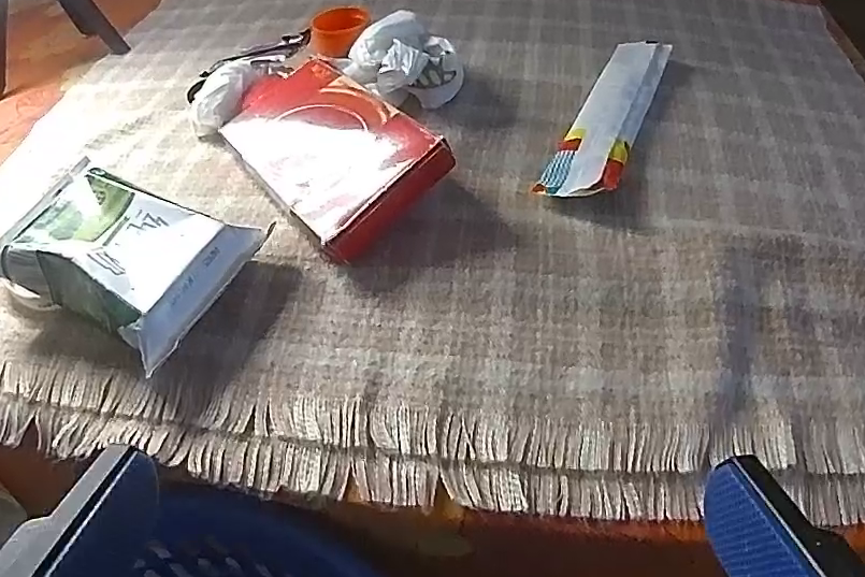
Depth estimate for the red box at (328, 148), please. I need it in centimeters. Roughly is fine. 33
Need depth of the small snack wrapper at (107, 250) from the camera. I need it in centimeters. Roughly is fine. 29
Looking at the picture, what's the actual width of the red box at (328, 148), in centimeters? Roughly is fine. 7
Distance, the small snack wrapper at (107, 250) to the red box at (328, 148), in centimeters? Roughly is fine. 12
